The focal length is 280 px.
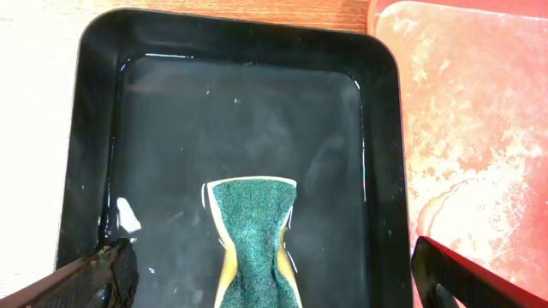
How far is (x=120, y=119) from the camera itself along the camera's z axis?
7.05 inches

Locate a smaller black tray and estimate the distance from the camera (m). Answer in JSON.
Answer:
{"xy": [240, 110], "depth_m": 0.195}

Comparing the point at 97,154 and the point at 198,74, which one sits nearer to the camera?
the point at 97,154

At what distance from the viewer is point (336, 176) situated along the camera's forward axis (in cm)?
20.0

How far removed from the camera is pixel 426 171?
0.214 metres

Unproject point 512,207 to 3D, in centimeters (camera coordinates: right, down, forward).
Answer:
(19.2, 4.3, 22.2)

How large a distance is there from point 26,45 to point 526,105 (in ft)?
1.275

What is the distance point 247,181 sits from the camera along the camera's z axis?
0.526 ft

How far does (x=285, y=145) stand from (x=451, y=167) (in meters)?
0.135

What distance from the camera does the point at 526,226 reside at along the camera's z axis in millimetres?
221

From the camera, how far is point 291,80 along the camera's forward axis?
20.4 cm

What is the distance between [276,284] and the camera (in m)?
0.154

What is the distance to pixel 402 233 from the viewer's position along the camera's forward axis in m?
0.167

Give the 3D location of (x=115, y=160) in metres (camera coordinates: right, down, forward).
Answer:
(-0.101, 0.004, 0.175)

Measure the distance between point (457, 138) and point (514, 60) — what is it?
9.9 centimetres

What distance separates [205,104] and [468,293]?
0.170 m

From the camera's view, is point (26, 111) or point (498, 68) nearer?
point (26, 111)

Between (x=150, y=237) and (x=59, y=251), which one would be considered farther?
(x=150, y=237)
